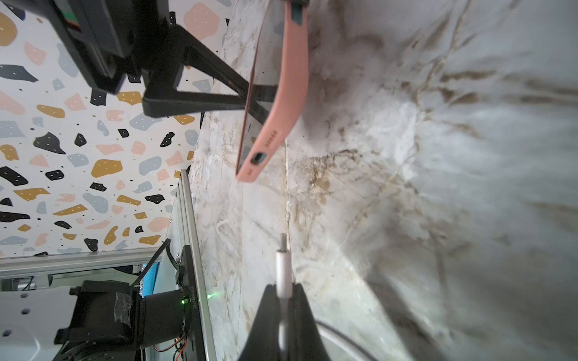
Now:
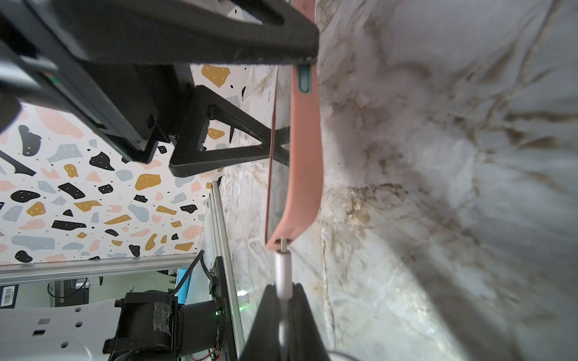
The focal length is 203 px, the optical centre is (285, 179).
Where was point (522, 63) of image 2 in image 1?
[455, 30]
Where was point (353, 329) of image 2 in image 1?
[313, 291]
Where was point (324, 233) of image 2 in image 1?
[289, 205]
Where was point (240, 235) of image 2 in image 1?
[209, 220]
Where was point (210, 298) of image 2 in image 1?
[177, 287]
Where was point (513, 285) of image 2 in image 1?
[442, 225]
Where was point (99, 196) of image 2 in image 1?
[46, 183]
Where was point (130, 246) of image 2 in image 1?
[86, 240]
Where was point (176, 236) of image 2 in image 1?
[140, 229]
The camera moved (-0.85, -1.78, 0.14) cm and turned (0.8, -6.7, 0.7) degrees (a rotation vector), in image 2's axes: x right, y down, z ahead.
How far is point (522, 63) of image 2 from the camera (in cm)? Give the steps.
Match in image 1: (455, 30)
Lens distortion: small, but non-square pixels can throw off triangulation
Depth by eye ≈ 7.5 cm
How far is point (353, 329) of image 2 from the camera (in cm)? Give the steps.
Match in image 1: (313, 291)
Lens distortion: small, but non-square pixels can throw off triangulation
Depth by eye ≈ 12.4 cm
